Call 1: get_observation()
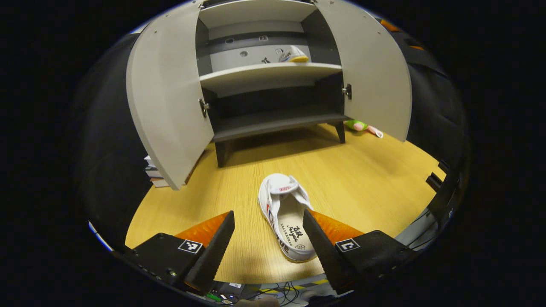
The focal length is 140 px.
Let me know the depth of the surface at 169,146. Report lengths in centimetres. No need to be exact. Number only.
17
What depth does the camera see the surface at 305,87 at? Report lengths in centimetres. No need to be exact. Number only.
59
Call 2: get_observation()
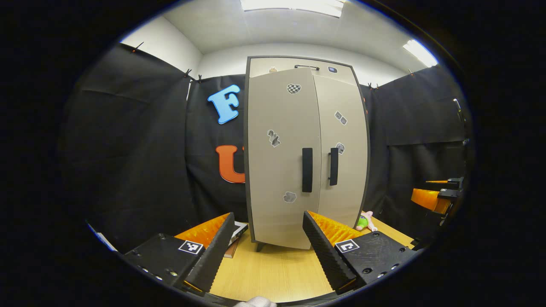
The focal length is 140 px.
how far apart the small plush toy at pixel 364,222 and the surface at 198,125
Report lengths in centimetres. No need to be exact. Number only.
135
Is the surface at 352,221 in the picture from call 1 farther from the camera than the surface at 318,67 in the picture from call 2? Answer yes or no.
No.
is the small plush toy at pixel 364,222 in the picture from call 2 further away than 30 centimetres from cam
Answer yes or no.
Yes.
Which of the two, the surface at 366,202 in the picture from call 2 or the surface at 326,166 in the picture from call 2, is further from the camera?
surface at 366,202 in the picture from call 2
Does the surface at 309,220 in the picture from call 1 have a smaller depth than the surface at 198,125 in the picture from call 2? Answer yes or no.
Yes.
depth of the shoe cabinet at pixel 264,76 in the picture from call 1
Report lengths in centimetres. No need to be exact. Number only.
40
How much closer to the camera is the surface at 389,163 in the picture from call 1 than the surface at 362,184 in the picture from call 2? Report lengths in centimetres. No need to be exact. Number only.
14
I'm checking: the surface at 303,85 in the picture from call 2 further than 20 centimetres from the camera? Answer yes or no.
Yes.
